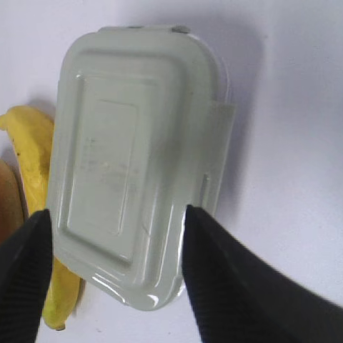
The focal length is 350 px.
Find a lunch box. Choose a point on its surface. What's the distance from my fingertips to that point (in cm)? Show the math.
Where the fingertips would meet: at (116, 231), depth ≈ 12.1 cm
Lunch box: at (132, 158), depth ≈ 17.6 cm
Ahead = object depth - fingertip depth = 17.6 - 12.1 = 5.5 cm
Right of the fingertips ≈ 0.8 cm
Down from the fingertips ≈ -2.5 cm
Distance = √(ahead² + right² + down²) = √(5.5² + 0.8² + (-2.5)²) = 6.1 cm
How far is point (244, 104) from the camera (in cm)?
19.9
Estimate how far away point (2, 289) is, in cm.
7.3
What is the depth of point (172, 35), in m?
0.16
